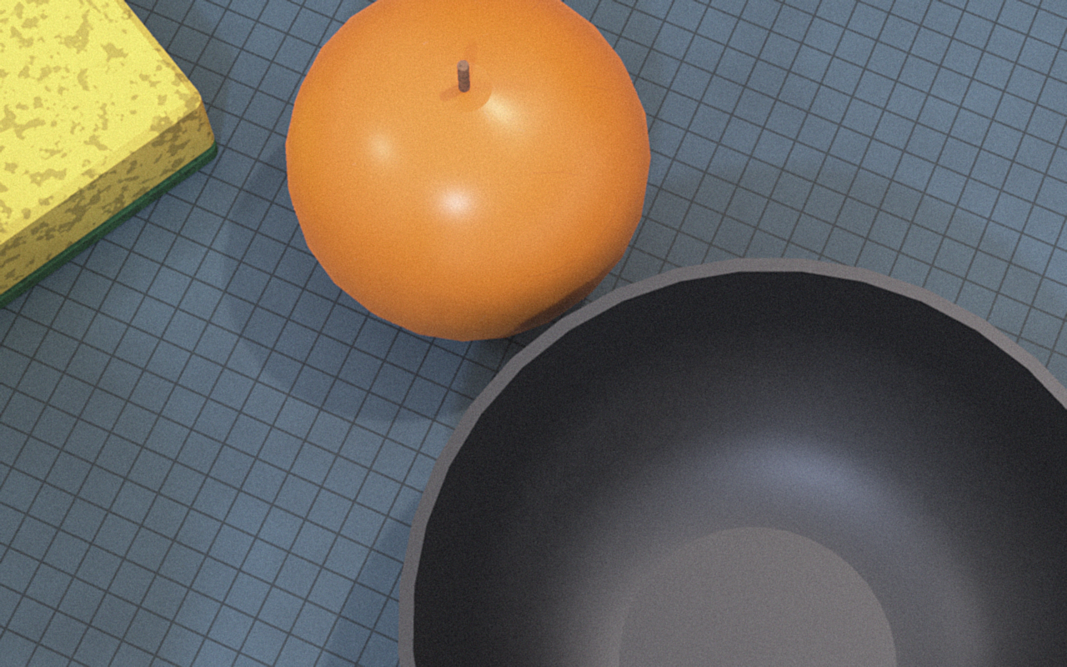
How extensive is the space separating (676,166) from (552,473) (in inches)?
3.62

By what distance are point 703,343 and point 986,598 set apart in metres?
0.085

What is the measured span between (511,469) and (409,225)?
0.059 m

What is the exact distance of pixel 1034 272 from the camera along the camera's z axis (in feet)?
1.647

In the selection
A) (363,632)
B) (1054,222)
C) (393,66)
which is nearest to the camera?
(393,66)

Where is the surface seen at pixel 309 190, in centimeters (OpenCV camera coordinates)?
(-4.8, -3.1, 44.9)

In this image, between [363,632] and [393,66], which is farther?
[363,632]

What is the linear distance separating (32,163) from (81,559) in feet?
0.299

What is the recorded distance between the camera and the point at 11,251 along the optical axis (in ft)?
1.563

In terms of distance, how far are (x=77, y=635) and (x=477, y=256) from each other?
0.425 feet

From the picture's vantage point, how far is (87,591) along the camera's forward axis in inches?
18.73

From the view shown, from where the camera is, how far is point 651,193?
0.508 meters

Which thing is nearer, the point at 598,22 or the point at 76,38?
the point at 76,38

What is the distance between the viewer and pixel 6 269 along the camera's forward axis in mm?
482

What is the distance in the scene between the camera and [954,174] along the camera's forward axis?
51.0cm

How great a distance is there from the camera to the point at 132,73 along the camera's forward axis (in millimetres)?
482

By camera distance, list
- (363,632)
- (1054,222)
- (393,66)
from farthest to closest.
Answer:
(1054,222)
(363,632)
(393,66)

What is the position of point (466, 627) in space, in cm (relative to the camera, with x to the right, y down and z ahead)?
(-1.4, 6.3, 44.5)

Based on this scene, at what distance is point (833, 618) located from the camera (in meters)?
0.471

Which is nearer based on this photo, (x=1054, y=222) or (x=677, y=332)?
(x=677, y=332)

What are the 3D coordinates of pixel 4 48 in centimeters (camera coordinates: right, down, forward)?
(-12.3, -6.6, 48.4)

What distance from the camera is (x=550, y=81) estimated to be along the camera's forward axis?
43.8 cm

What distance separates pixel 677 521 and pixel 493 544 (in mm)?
48
